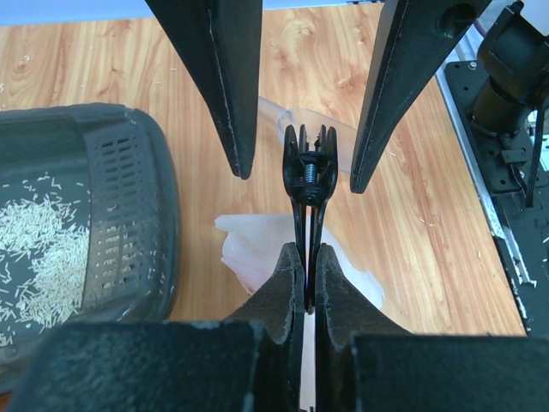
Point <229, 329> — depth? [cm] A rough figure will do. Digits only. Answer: 3
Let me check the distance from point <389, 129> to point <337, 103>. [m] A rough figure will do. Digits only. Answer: 0.38
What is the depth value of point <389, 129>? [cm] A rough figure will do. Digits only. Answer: 12
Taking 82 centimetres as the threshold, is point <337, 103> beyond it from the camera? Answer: No
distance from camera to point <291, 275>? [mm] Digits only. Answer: 109
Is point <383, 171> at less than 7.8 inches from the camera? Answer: No
